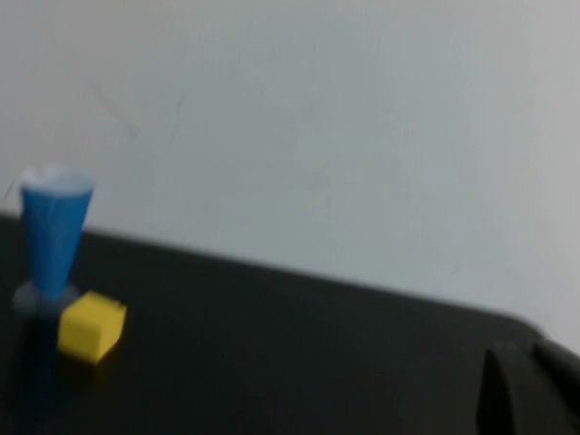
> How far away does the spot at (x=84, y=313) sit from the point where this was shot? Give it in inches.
17.7
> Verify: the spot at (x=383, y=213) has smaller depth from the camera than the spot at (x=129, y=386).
no
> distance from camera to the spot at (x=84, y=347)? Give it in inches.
17.6
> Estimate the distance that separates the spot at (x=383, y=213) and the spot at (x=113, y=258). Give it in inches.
11.2
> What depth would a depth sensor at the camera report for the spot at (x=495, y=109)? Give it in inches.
23.0
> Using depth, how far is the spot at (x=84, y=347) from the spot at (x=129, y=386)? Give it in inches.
1.9
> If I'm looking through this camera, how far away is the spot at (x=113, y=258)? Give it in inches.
22.6
